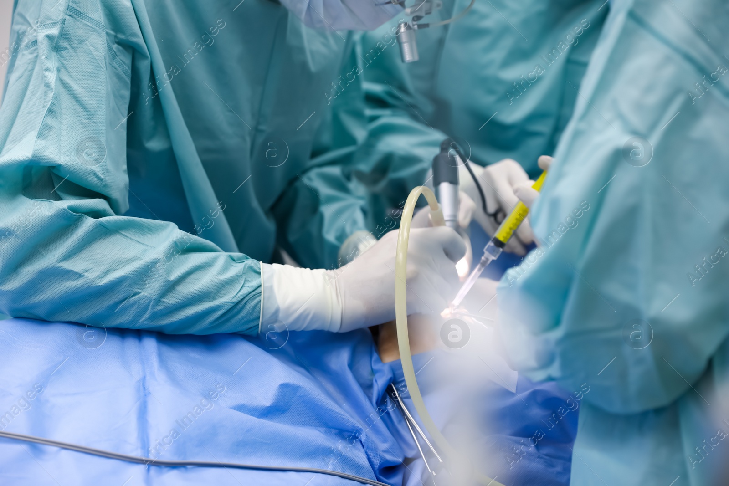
Q: How far away from the viewer does the white latex glove at (364,285) sit? A rough figure will do. Tell me briefly.
A: Close to 567 millimetres.
